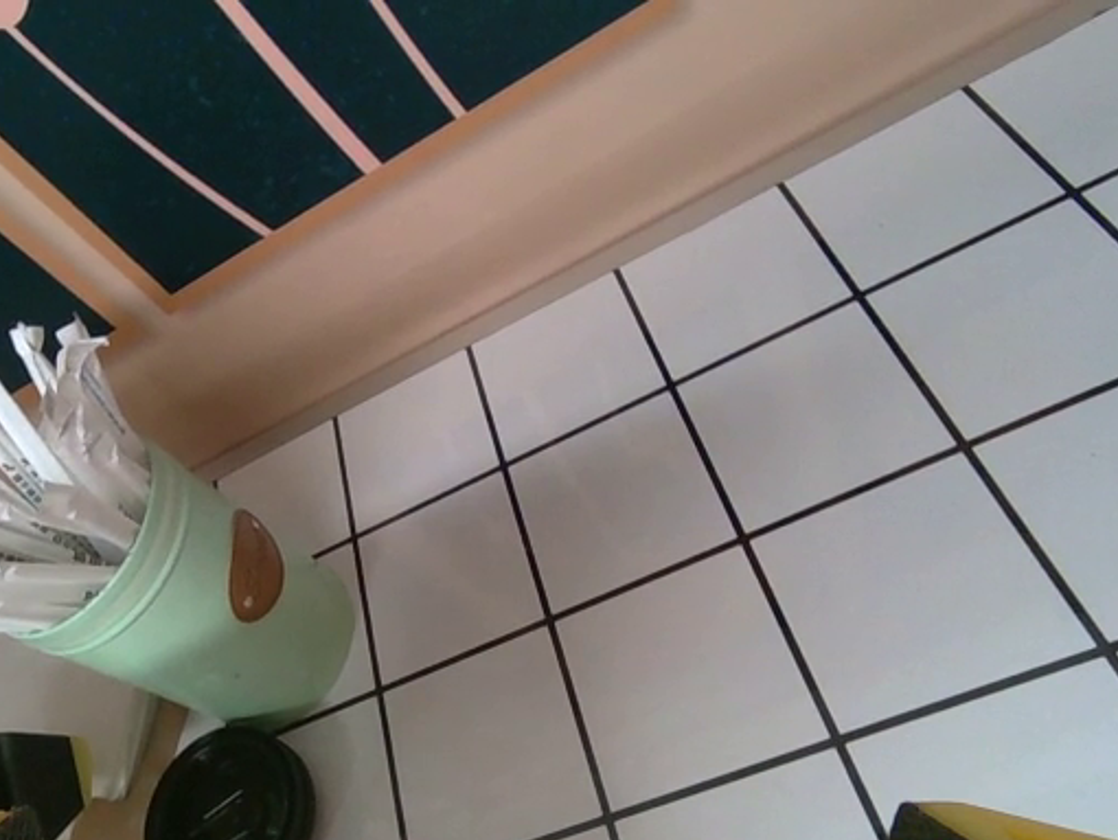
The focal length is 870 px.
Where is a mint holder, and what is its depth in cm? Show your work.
Pixel: (191, 617)
Edge pixels: (155, 691), (266, 533)
Apparent size = sqrt((266 - 155)^2 + (691 - 533)^2) = 193 px
Real size: about 9.1 cm
Distance from the camera = focal length * real size / apparent size = 870 * 9.1 / 193 = 41.0 cm
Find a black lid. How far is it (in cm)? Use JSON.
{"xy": [229, 819], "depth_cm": 44.6}
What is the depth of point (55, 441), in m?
0.327
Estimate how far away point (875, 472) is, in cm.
38.6
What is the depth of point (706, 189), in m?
0.507
